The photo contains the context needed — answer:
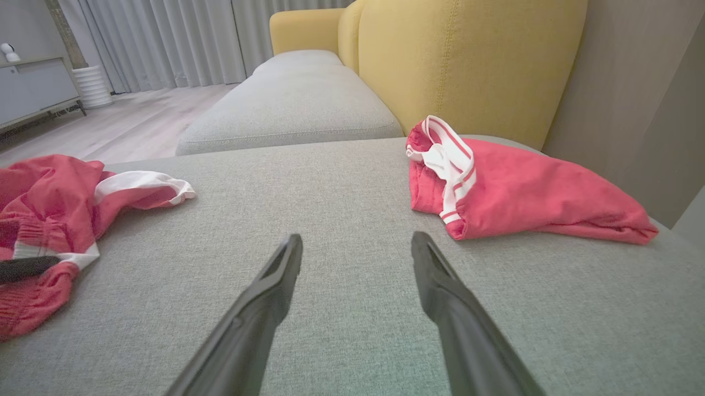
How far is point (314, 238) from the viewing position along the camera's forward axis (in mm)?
234

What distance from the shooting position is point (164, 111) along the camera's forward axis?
2.31 m

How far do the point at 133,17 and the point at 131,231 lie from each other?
13.729ft

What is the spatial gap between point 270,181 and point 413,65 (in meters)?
0.51

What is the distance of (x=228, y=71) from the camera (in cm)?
338.0

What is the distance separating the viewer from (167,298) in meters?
0.19

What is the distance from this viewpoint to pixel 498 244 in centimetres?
22.8

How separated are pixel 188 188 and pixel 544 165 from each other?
1.221 ft

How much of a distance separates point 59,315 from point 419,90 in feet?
2.19

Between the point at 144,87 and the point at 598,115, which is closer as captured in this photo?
the point at 598,115

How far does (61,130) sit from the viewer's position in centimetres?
206.5

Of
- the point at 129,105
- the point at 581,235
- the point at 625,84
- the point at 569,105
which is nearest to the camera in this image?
the point at 581,235

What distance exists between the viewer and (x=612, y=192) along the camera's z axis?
25.1 centimetres

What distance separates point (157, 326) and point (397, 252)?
0.18 meters

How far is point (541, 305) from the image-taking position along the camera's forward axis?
185 millimetres

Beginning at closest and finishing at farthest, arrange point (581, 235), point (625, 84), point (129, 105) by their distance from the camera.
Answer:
1. point (581, 235)
2. point (625, 84)
3. point (129, 105)

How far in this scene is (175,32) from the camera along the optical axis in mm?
3048

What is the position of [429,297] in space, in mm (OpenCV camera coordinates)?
(24, 24, 84)

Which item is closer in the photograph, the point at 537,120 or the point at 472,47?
the point at 472,47

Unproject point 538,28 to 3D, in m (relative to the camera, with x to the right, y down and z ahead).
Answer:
(0.349, -0.362, 0.491)

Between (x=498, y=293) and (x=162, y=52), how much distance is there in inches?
170.59

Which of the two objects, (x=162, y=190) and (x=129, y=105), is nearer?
(x=162, y=190)

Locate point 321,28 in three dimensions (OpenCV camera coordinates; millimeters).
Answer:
(-286, -1770, 2467)
